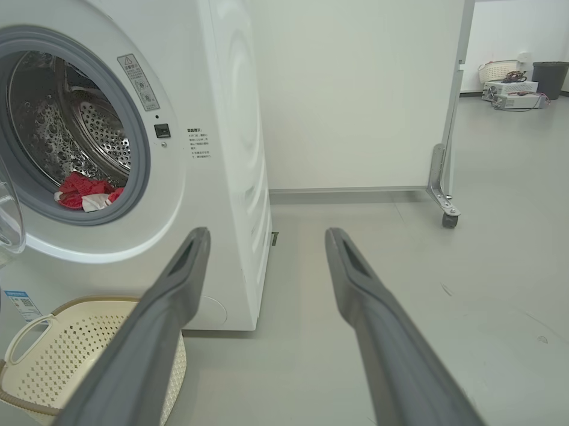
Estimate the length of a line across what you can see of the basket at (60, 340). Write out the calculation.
Real size ≈ 22.7 cm
Edges: (14, 406), (92, 297)
Size in the image = √((92 − 14)² + (406 − 297)²) = 134 px
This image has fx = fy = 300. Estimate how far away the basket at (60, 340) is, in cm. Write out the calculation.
Distance from the camera = focal length × real size / size in the image = 300 × 22.7 / 134 = 50.8 cm
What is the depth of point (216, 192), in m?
0.47
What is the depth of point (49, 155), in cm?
59.5
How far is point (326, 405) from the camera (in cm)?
50.9
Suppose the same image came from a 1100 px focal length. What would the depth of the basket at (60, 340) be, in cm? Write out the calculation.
Distance from the camera = focal length × real size / size in the image = 1100 × 22.7 / 134 = 186.3 cm
